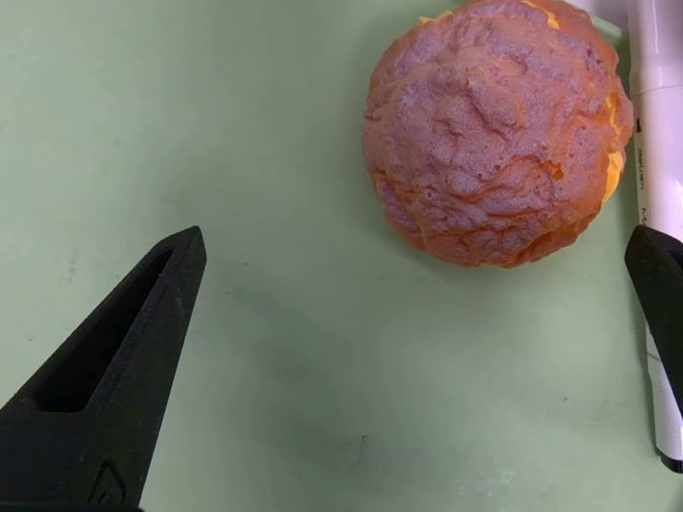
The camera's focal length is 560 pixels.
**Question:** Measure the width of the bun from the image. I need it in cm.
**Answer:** 6.6 cm

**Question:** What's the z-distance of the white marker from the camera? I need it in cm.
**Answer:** The depth is 15.8 cm.

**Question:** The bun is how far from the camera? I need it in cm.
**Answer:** 12.2 cm or so.

